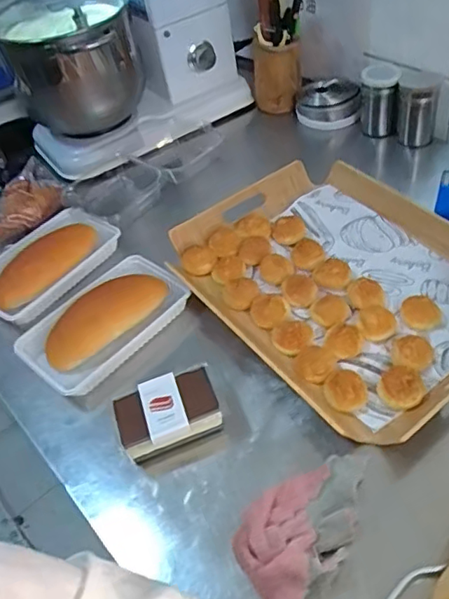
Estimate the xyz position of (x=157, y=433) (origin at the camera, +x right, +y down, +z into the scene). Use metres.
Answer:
(-0.068, 0.136, 0.574)

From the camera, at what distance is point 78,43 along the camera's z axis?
2.659 feet

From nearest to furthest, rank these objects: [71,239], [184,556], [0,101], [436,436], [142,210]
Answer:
[184,556] < [436,436] < [71,239] < [142,210] < [0,101]

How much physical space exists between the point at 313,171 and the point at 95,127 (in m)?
0.42

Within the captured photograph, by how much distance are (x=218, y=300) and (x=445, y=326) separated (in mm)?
290

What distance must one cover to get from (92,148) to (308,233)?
441 millimetres

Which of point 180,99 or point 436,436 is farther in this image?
point 180,99

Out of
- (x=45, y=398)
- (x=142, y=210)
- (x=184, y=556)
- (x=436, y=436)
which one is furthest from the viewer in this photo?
(x=142, y=210)

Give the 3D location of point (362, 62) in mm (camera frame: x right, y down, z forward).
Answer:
(253, -436, 966)

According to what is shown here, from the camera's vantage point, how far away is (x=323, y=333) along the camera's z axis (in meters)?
0.67

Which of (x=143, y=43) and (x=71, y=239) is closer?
(x=71, y=239)

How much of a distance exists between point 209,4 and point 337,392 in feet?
2.41

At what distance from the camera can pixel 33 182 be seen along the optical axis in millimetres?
917

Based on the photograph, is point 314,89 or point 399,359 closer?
point 399,359

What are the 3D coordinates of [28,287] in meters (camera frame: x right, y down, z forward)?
(-0.265, -0.017, 0.766)

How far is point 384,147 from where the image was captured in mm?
973

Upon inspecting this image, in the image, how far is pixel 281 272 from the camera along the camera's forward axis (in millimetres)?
736

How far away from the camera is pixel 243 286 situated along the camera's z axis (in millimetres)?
721

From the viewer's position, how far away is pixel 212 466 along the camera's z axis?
0.59 metres

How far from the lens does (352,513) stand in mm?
518

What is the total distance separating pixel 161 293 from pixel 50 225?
247 millimetres

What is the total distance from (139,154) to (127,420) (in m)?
0.55

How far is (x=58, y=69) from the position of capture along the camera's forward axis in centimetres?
106.6
